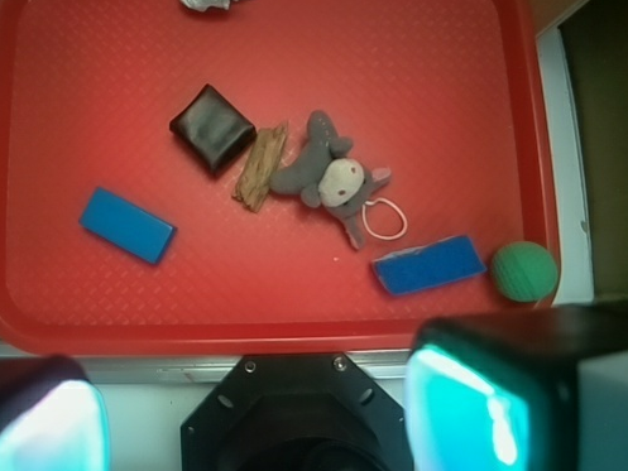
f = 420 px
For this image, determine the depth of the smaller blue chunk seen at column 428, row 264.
~28.6 cm.
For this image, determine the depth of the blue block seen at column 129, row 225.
~26.5 cm.
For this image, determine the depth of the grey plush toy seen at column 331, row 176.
~27.5 cm.
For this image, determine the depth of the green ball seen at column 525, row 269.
~27.8 cm.
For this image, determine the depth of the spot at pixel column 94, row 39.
~27.8 cm.
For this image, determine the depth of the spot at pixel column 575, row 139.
~32.6 cm.
